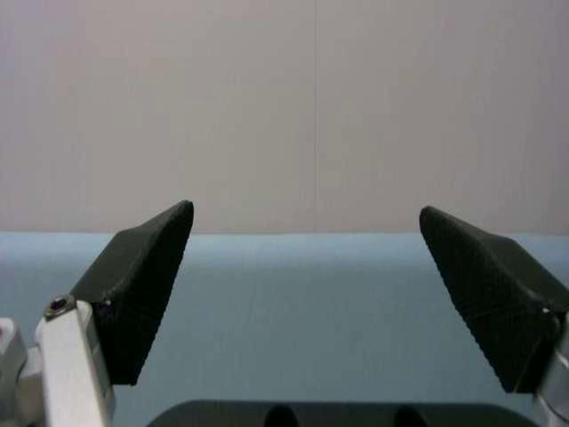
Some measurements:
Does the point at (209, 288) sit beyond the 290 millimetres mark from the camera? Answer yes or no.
Yes
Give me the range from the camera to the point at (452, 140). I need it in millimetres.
670 millimetres
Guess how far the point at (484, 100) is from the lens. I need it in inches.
26 inches
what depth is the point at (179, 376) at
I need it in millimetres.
598 millimetres
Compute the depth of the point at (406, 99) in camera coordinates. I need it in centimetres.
66 centimetres
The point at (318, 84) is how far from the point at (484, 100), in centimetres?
39 centimetres
